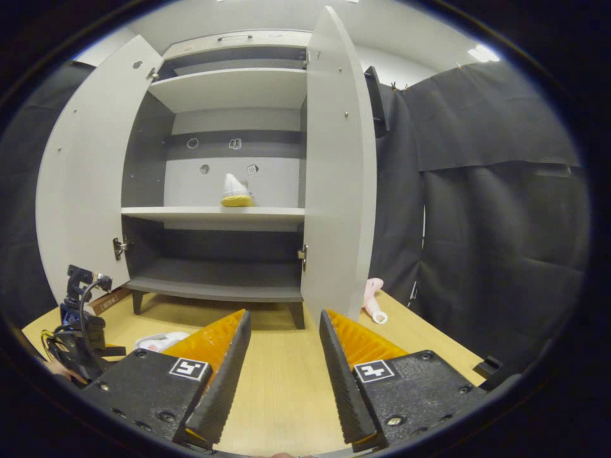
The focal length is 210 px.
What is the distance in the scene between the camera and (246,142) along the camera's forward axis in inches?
25.15

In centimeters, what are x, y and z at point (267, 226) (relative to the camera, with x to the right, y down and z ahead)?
(-12.4, -1.1, 66.1)

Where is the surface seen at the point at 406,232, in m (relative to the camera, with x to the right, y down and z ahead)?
(0.568, 0.019, 1.047)

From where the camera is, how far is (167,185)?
1.963 ft

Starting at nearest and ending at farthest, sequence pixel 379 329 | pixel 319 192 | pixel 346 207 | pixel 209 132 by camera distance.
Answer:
pixel 346 207, pixel 319 192, pixel 379 329, pixel 209 132

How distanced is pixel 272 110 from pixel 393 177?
28.33 inches

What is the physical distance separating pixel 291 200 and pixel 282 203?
35mm

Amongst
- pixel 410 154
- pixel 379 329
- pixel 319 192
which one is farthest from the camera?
pixel 410 154

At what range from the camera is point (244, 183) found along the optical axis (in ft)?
2.16

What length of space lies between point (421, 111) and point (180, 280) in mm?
1482

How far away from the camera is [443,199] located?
887 millimetres

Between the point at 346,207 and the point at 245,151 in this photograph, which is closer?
the point at 346,207

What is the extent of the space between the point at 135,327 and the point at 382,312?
0.71 metres

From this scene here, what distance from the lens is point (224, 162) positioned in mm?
635

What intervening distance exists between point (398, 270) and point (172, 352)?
119.6cm

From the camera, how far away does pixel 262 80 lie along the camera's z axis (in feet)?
1.43

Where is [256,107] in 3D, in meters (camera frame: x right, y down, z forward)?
(-0.171, -0.523, 0.623)

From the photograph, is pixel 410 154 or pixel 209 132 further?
pixel 410 154

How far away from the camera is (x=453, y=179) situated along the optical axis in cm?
79.6

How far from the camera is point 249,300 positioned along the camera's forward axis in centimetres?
39.0

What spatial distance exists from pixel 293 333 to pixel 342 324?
0.39 m

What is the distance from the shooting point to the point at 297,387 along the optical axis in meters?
0.26
